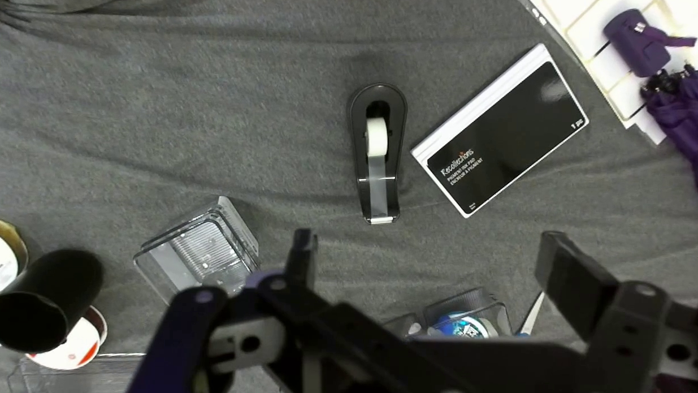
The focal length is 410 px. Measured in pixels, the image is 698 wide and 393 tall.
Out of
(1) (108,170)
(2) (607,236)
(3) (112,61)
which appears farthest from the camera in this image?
(2) (607,236)

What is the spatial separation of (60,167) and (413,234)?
44.7 cm

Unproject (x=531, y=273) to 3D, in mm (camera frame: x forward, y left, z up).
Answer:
(623, -276, -117)

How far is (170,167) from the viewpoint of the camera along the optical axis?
505 millimetres

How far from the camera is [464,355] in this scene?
0.09m

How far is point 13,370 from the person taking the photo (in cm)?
58.7

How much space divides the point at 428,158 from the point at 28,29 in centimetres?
45.7

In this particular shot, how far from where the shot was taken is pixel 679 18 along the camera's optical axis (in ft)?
1.63

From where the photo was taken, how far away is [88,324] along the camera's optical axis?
552 mm

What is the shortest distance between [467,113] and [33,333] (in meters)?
0.57

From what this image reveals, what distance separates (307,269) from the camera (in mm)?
127

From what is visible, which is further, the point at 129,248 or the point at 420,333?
the point at 420,333

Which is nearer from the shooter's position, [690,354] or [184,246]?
[690,354]

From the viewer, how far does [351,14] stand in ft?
1.51

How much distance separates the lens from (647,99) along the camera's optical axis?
50.9cm

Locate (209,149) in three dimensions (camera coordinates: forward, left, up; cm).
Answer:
(50.2, 16.8, 5.6)

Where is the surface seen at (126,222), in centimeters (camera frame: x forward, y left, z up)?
(52.7, 28.1, -3.3)

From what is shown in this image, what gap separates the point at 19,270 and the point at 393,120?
1.621 feet

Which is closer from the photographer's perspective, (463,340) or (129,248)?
(463,340)

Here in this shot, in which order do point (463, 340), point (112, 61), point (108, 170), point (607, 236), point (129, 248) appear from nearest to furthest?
point (463, 340) → point (112, 61) → point (108, 170) → point (129, 248) → point (607, 236)

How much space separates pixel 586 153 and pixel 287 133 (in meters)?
0.40

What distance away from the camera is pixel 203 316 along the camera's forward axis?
100mm

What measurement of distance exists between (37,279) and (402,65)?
0.48 metres
